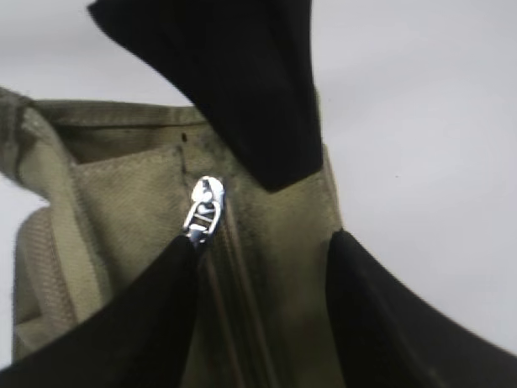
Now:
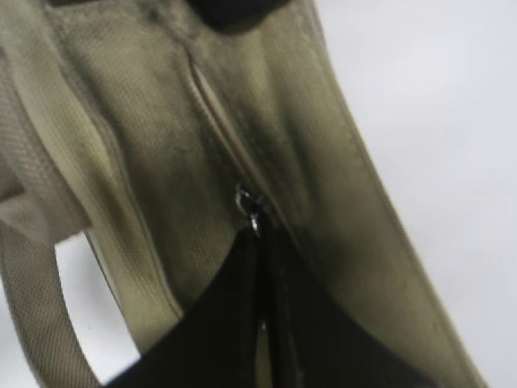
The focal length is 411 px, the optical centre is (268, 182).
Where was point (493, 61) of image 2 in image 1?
[477, 187]
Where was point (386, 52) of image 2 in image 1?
[379, 180]
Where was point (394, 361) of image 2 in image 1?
on the gripper
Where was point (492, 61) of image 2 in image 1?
[475, 187]
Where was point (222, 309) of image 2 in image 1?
on the gripper
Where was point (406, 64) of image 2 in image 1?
[398, 190]
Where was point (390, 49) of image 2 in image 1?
[383, 177]
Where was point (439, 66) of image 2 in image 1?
[428, 192]
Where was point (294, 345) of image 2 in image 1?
on the gripper
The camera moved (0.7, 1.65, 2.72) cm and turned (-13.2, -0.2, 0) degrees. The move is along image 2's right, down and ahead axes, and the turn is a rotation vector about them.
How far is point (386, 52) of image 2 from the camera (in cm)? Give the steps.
Match in image 1: (379, 180)
Lens distortion: small
With the camera's turn undone = (379, 180) rotated by (13.2, 0.2, 0) degrees = (384, 83)
Shift in y = 83 - 52 = 31 px
Pixels from centre = 83 - 182 = -99 px
Depth = (focal length * move down - pixels from centre * move ahead) / shift = (411 * 1.65 - (-99) * 2.72) / 31 = (678.15 - (-269.28)) / 31 = 947.43 / 31 = 30.6 cm
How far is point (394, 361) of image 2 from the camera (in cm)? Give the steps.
Match in image 1: it moves with the camera, so can't triangulate
Depth ~ 6.4 cm
